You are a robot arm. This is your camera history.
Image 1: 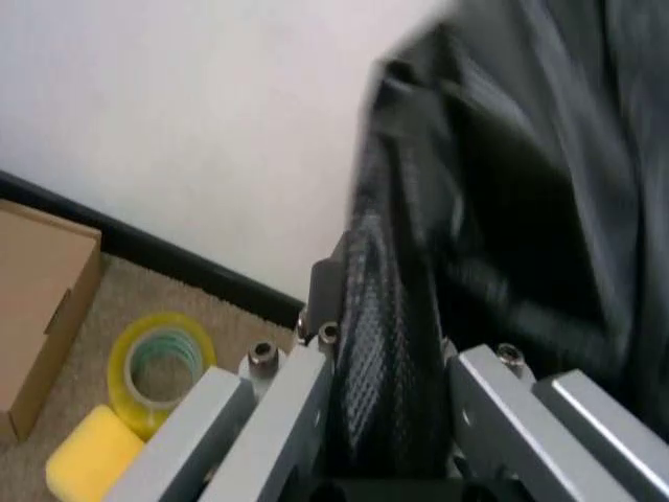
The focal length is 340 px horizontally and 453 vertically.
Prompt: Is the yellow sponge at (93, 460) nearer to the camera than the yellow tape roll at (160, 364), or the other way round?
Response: The yellow sponge.

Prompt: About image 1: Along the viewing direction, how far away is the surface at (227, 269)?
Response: ~53.3 cm.

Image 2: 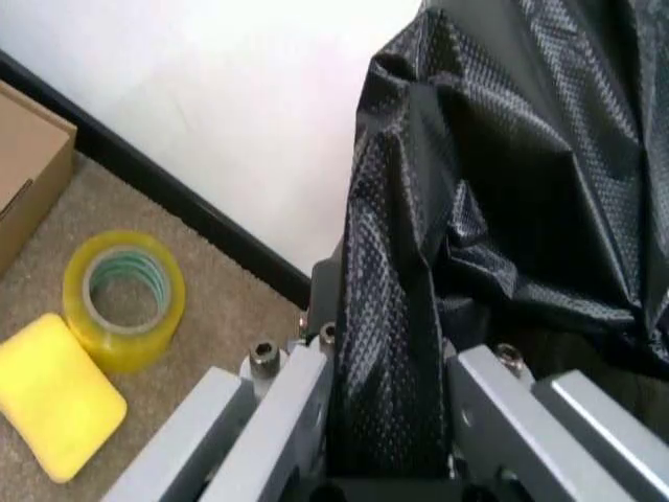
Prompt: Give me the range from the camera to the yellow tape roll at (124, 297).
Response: ~40.5 cm.

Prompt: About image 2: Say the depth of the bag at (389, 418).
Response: ~8.4 cm.

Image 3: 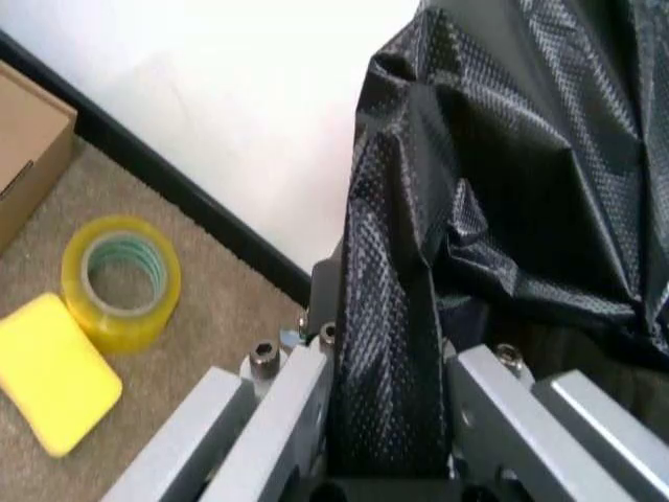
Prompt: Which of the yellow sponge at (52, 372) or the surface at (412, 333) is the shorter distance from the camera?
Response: The surface at (412, 333).

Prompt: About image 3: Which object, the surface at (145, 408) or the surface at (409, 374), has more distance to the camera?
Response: The surface at (145, 408).

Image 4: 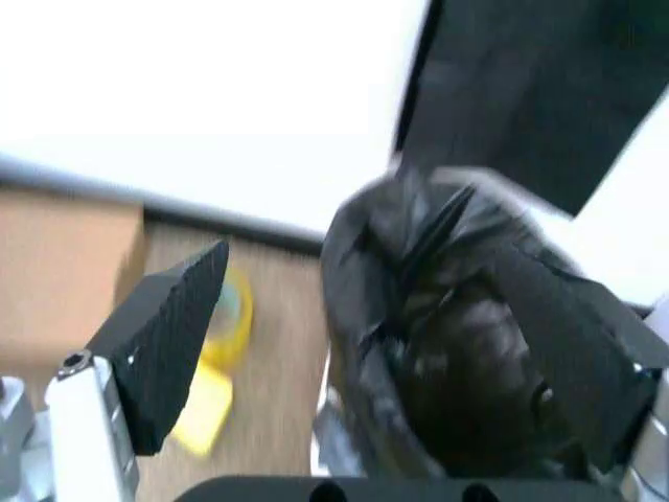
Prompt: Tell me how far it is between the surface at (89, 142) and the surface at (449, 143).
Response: ~58.7 cm.

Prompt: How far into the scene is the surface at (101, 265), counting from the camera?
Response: ~47.1 cm.

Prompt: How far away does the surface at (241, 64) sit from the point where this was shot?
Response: ~49.1 cm.

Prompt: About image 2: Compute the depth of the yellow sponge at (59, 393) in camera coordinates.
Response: ~31.6 cm.

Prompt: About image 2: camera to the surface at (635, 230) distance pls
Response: ~9.8 cm.

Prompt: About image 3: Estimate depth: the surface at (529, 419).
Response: ~6.6 cm.

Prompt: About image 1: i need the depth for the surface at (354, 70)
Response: ~41.1 cm.

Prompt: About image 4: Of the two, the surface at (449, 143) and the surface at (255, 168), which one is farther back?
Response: The surface at (255, 168).

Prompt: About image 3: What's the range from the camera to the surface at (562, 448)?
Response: ~6.1 cm.

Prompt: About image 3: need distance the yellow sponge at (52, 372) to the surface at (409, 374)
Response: ~37.9 cm.

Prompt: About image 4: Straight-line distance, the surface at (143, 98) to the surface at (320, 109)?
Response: ~27.5 cm.

